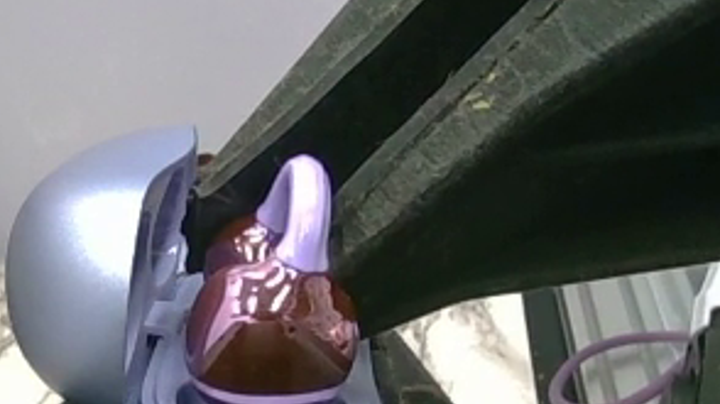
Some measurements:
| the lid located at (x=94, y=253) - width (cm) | 1.9 |
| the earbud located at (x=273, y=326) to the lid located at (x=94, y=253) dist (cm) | 1.9 |
